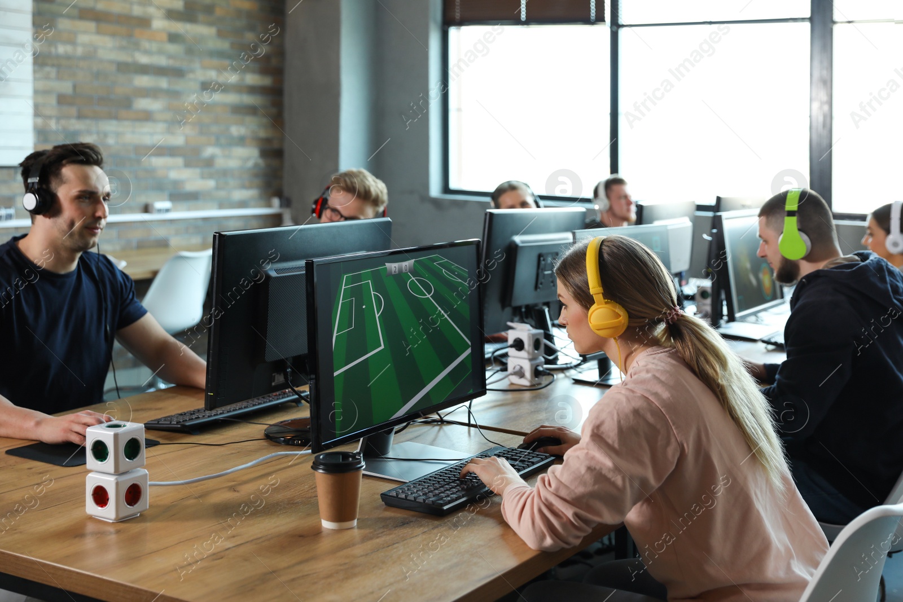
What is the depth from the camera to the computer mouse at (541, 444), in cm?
180.1
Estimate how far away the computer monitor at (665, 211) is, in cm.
350.4
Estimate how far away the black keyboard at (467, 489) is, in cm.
151.7
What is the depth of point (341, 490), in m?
1.37
